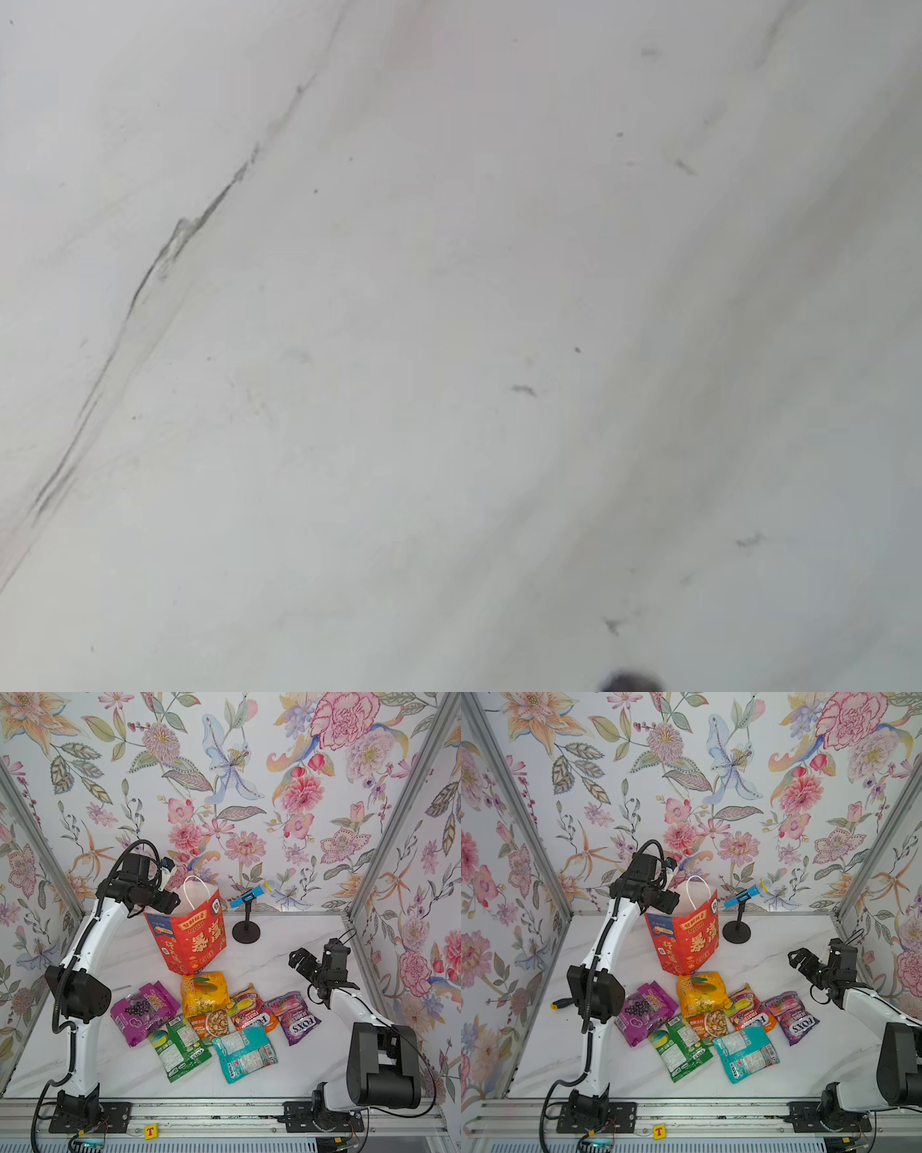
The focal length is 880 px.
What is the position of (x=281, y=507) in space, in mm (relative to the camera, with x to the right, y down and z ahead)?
(-45, 38, 223)

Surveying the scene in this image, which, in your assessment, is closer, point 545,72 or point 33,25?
point 545,72

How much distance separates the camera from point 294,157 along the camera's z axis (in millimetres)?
235

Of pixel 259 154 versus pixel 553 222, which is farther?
pixel 259 154

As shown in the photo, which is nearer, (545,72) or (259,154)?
(545,72)

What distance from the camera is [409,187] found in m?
0.224

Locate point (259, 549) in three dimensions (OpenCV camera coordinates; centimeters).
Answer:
(-5.1, 4.8, 22.3)

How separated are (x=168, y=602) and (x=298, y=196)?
107 millimetres

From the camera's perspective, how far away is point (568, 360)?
0.208m

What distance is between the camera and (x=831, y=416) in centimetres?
19.4

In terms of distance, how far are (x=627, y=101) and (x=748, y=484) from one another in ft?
0.253

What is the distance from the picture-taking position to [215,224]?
0.240 meters

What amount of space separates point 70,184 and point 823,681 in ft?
0.717

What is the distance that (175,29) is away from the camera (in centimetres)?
25.5

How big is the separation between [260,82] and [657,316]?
0.118 metres

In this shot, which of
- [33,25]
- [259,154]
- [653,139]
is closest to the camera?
[653,139]

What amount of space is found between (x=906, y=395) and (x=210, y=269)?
0.151 m

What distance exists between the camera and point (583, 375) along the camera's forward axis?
0.678 feet

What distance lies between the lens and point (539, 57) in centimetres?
21.9

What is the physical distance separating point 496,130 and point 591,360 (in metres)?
0.055

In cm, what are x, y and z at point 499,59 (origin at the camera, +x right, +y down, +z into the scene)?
(0.8, -6.6, 22.2)

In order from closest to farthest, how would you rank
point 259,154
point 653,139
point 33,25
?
point 653,139
point 259,154
point 33,25

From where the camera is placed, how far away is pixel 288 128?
238mm
